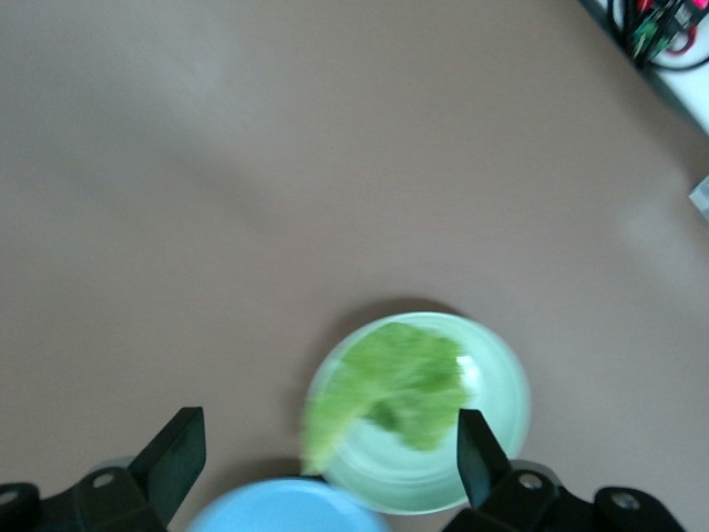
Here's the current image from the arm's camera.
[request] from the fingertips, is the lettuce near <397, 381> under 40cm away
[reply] Yes.
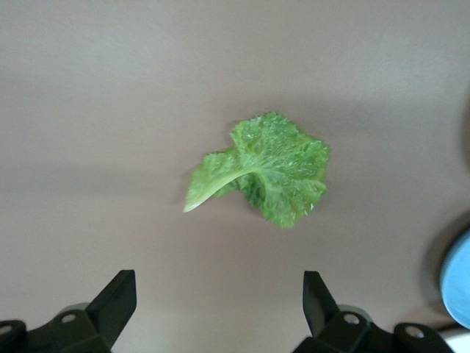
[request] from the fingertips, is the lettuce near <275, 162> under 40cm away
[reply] Yes.
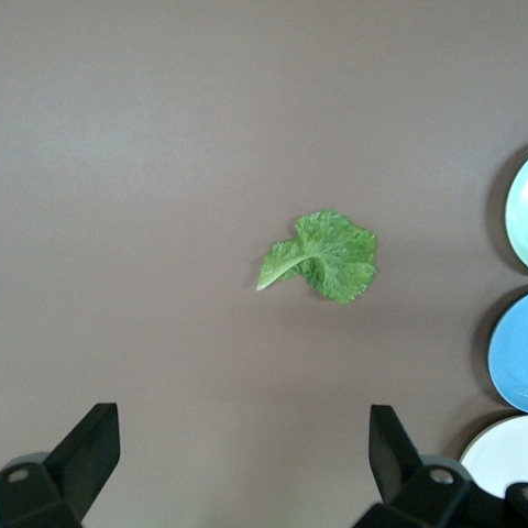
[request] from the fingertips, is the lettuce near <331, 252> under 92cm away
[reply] Yes.
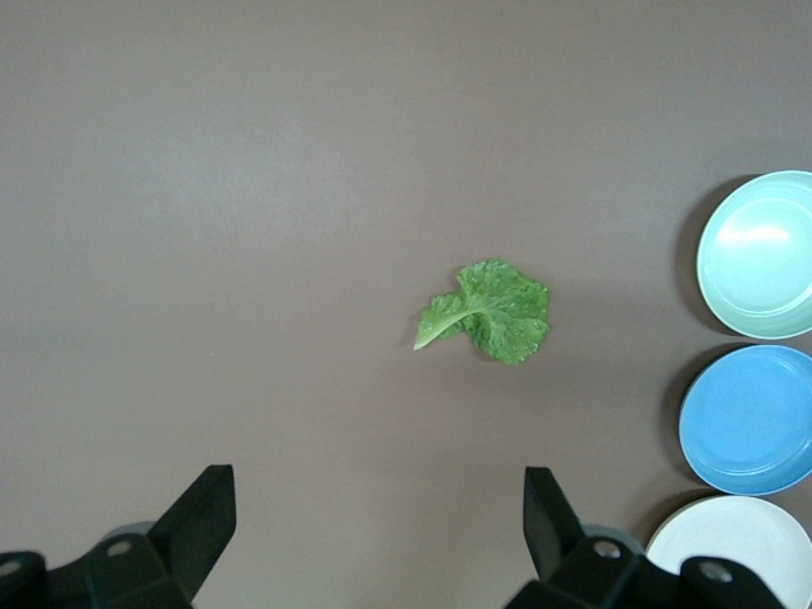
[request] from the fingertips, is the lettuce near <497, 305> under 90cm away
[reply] Yes.
